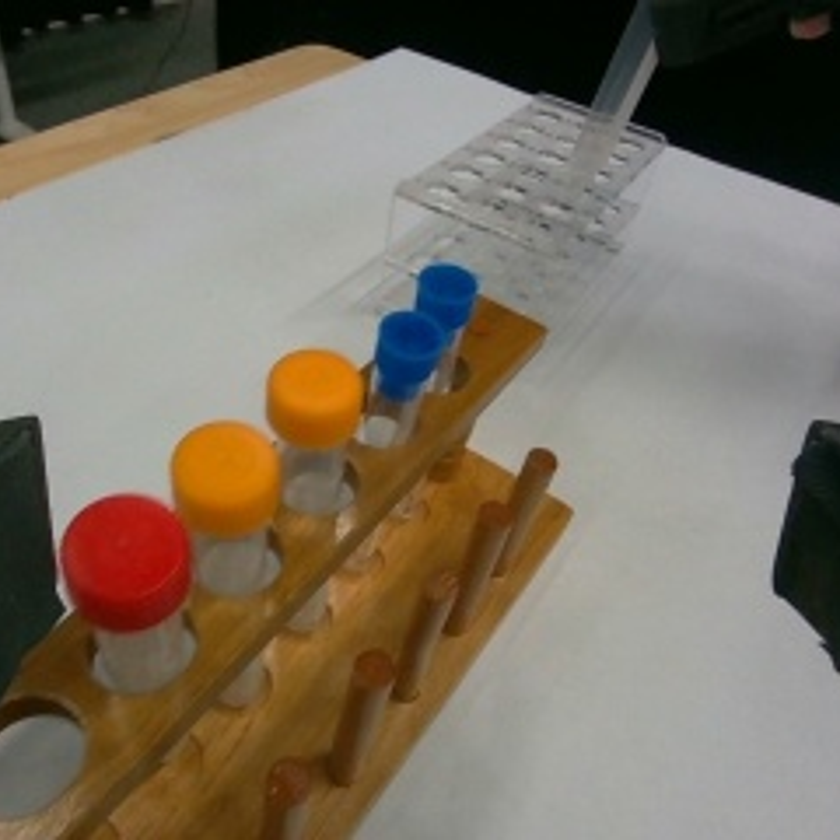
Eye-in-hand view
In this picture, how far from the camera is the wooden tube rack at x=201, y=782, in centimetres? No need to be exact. 21 centimetres from the camera.
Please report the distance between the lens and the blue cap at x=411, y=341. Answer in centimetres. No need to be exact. About 18 centimetres from the camera.
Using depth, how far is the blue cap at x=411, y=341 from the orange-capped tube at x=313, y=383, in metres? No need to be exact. 0.03 metres or so.
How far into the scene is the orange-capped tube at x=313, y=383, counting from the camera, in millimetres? Depth: 162 millimetres.
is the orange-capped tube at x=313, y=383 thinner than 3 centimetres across yes
